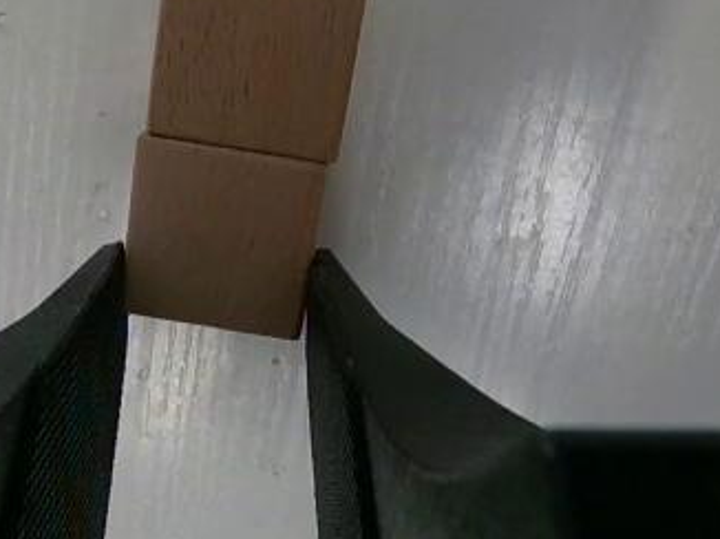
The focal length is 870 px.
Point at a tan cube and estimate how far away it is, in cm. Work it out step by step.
Position in the image: (228, 235)
Edges: (128, 223), (311, 252)
Span in the image = √((311 - 128)² + (252 - 223)²) = 185 px
Real span ≈ 2.9 cm
Depth = focal length · real span / span in the image = 870 · 2.9 / 185 = 13.6 cm
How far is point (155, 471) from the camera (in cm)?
18.0
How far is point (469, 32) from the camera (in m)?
0.153
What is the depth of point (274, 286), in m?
0.134
